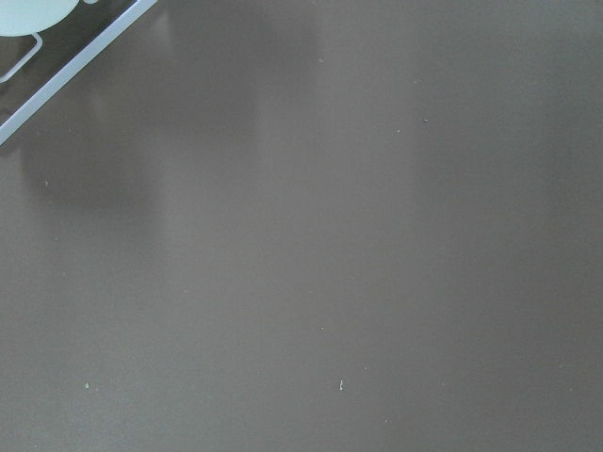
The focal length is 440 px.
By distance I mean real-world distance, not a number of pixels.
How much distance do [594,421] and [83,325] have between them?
0.385 meters

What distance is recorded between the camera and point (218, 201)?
32.3cm

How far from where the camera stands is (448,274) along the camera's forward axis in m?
0.326

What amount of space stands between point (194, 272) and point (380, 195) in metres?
0.148

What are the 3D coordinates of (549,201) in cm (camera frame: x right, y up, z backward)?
(18.6, 2.0, -32.8)

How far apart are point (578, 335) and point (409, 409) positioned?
139 millimetres

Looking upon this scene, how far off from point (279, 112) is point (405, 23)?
116mm

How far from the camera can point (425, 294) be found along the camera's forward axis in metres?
0.325

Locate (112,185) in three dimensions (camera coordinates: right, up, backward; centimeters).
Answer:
(-13.9, 3.2, -32.2)

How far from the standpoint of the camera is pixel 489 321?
1.068 ft

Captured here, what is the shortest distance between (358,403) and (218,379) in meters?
0.105

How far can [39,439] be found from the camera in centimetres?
31.8

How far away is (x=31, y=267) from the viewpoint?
12.59 inches

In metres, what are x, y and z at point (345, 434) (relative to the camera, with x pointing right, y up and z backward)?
(0.032, -0.151, -0.322)

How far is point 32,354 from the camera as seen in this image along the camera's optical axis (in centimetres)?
31.9

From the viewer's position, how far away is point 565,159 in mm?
329

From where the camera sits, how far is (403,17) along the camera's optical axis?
32.8 cm

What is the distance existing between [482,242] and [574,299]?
81 millimetres
